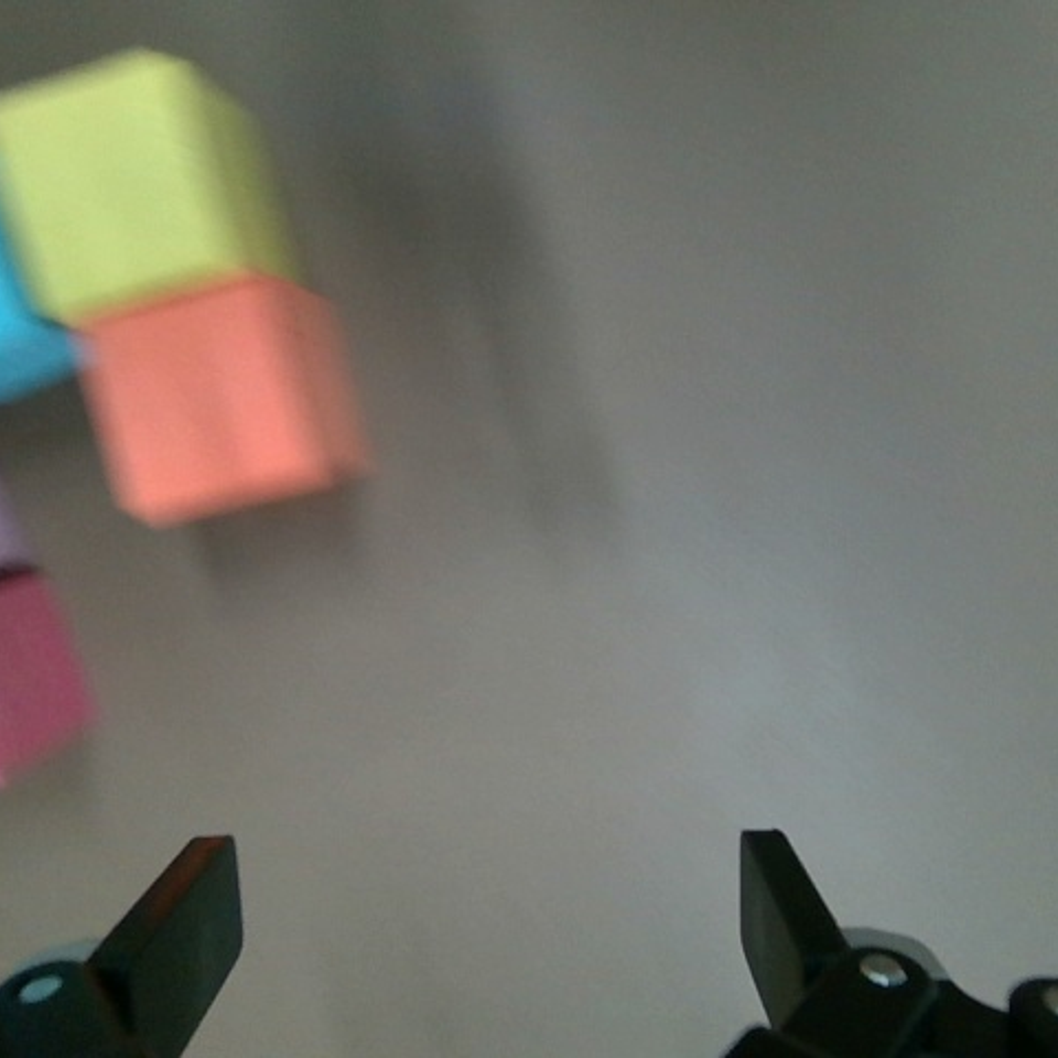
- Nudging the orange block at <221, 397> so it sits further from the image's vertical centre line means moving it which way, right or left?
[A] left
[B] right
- [A] left
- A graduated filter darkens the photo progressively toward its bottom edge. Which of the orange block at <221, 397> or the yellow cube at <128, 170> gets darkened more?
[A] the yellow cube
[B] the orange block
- [B] the orange block
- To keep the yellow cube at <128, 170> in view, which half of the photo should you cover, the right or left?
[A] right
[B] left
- [A] right
